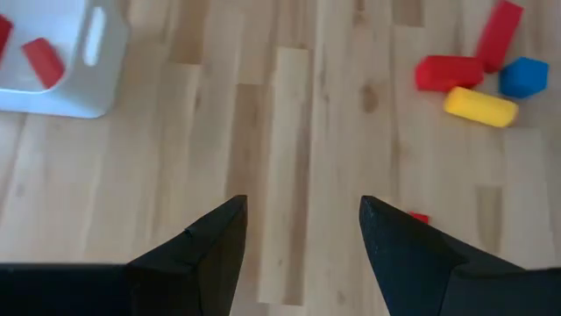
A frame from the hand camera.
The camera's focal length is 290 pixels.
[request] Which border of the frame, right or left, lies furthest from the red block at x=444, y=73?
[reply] Left.
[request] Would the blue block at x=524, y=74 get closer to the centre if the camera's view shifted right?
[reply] Yes.
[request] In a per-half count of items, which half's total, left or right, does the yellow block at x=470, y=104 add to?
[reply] Right.
